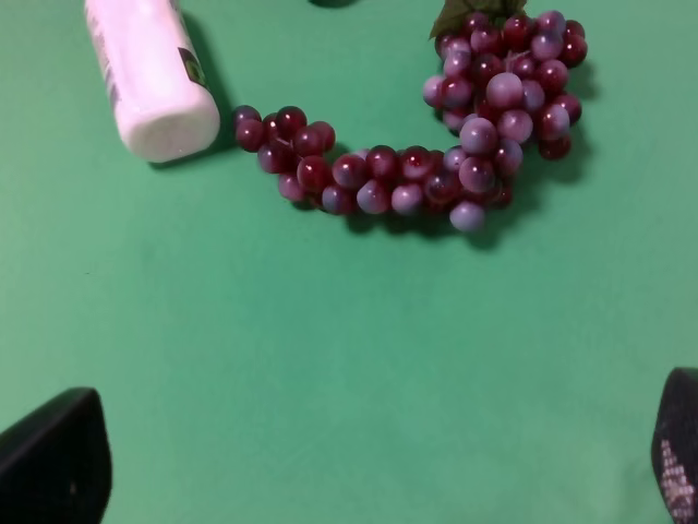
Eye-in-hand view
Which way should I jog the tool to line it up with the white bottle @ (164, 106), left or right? left
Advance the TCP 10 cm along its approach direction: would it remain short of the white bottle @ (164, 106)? yes
